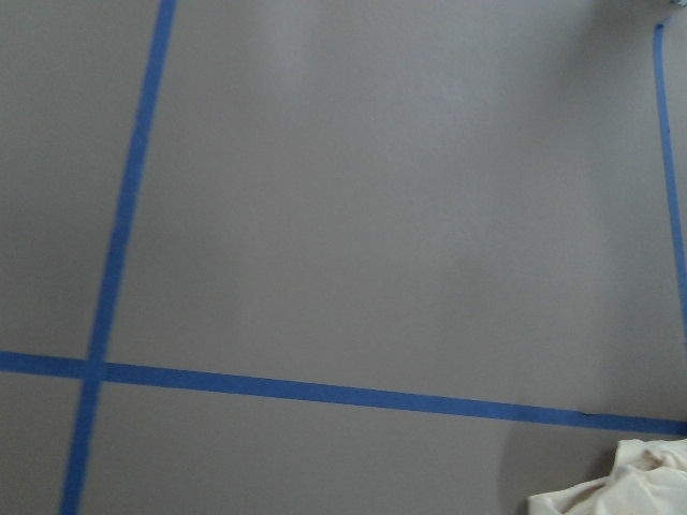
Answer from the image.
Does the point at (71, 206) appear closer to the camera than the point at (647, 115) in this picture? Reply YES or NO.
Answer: YES
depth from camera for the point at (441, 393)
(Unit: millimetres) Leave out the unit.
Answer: 309
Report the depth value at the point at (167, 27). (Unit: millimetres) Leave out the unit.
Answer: 320
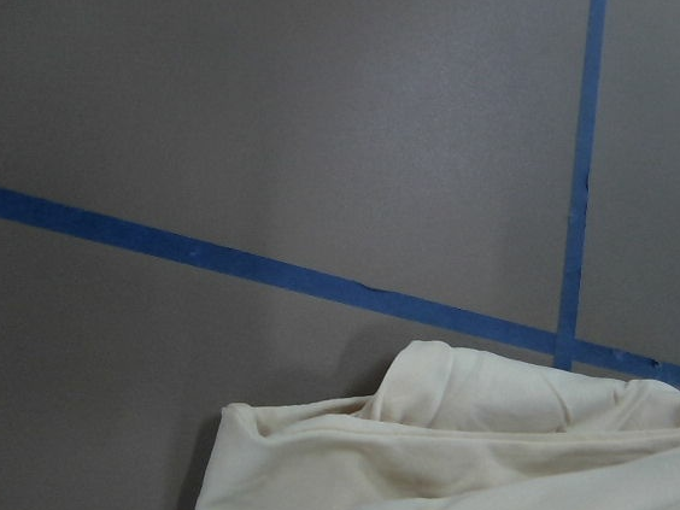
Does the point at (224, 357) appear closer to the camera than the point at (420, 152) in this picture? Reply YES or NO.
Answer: YES
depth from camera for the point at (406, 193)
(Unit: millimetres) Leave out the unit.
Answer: 234
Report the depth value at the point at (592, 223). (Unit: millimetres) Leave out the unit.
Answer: 261
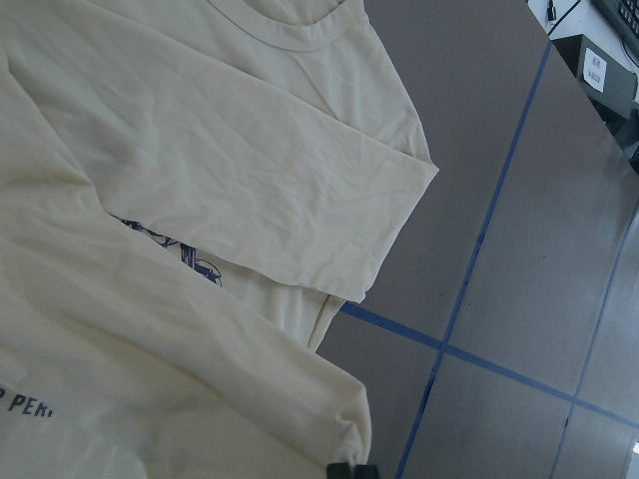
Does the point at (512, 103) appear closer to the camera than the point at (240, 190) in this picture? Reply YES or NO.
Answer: NO
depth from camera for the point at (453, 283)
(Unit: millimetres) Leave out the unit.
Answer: 516
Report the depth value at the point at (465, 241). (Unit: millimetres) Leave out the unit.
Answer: 520
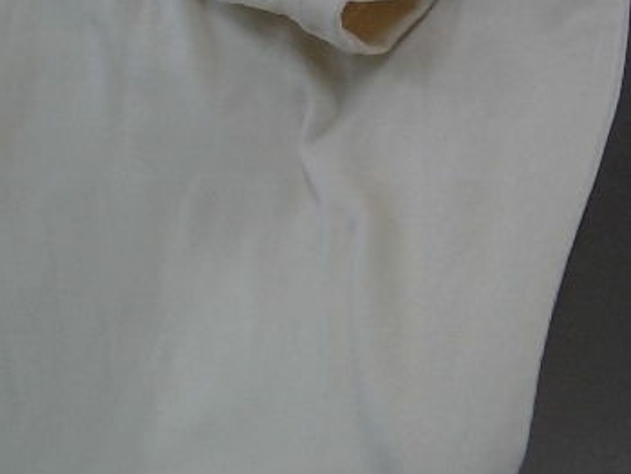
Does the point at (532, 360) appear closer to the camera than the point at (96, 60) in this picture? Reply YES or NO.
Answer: YES
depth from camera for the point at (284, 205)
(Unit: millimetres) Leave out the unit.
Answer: 252
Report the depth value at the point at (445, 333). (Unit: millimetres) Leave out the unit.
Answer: 195
